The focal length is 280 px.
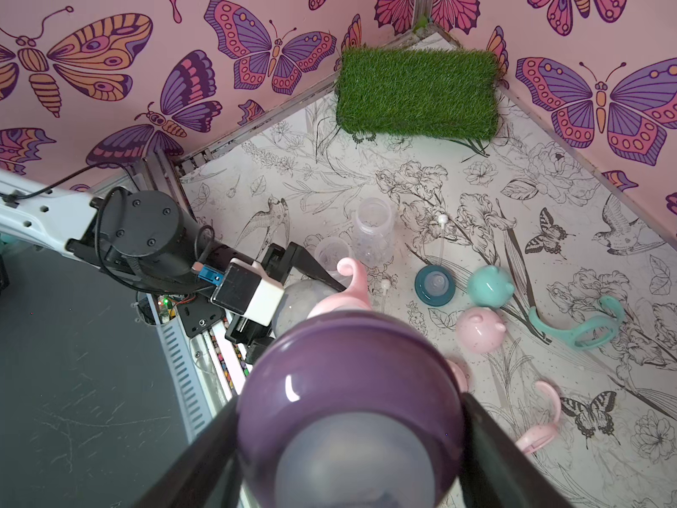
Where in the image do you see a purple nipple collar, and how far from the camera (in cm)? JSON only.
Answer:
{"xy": [347, 365], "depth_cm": 7.0}

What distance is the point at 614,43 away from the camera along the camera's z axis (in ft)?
1.428

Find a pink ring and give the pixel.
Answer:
[540,431]

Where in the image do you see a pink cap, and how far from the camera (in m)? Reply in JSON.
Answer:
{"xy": [477, 328], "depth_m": 0.426}

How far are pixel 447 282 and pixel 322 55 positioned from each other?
594 millimetres

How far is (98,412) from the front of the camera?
50.6 centimetres

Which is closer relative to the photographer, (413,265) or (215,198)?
(413,265)

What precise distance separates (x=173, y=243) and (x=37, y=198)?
0.501ft

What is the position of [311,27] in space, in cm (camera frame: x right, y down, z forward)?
(-5.9, -47.3, 63.5)

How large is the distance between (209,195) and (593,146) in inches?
30.98

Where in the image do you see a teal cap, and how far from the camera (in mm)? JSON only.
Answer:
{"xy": [490, 286], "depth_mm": 447}

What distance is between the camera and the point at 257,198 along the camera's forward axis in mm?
609

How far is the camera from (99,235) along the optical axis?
25.4 cm

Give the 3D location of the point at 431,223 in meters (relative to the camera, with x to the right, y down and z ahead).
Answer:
(0.180, -0.055, 0.540)

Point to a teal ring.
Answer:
(583, 328)

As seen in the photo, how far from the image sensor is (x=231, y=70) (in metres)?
0.619

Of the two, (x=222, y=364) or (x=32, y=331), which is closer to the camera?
(x=222, y=364)

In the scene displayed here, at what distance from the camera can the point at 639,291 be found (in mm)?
455

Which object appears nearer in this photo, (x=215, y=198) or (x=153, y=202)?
(x=153, y=202)

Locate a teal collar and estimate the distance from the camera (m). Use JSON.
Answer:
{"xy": [435, 284], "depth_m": 0.472}

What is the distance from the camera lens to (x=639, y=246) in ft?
1.564

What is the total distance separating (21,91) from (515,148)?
0.886 metres

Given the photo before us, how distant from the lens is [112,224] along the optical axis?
0.810ft
